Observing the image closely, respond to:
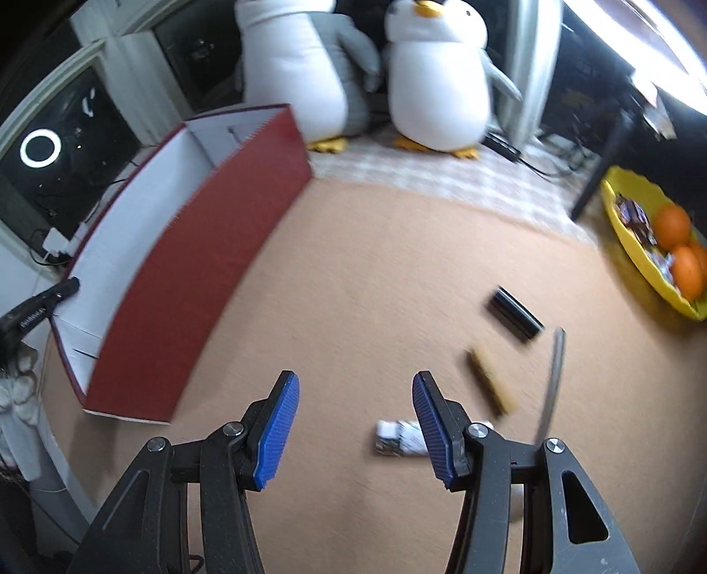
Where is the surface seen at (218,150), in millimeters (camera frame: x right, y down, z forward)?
(-186, -212, 293)

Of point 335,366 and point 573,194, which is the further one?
point 573,194

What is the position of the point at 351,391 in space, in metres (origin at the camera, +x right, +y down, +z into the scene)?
(-0.002, 0.063, 0.194)

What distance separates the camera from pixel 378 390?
192 millimetres

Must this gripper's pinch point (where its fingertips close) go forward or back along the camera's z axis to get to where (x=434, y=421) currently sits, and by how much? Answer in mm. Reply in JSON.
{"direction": "back", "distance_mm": 48}

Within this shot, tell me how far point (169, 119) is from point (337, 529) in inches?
30.28

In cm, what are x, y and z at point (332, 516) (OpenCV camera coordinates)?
(-1.6, 15.5, 15.6)

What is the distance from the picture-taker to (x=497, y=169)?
0.887 feet

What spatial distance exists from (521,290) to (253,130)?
1.042 ft

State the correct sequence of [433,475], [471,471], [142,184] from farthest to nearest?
[142,184] → [433,475] → [471,471]

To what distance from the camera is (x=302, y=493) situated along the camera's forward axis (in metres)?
0.166

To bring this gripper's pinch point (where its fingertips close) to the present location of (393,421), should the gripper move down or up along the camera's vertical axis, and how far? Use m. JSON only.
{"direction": "down", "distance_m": 0.046}

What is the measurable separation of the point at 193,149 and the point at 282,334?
0.303 metres

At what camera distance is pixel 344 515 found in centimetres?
15.6

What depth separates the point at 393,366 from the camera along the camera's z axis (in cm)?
19.8

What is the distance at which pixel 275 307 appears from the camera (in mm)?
230

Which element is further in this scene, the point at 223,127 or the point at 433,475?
the point at 223,127

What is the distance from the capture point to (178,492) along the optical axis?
0.052 m

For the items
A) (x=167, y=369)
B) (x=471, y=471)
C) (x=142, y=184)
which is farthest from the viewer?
(x=142, y=184)

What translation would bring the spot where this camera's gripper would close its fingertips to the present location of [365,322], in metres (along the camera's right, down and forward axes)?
(0.007, -0.024, 0.085)

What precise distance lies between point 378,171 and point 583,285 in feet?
0.838

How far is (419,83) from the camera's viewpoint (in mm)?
208

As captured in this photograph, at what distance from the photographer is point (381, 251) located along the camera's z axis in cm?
23.9

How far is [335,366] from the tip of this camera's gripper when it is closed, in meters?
0.076

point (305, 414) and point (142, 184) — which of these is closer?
point (305, 414)

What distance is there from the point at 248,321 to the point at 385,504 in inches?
7.37

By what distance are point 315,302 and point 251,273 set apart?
0.075 metres
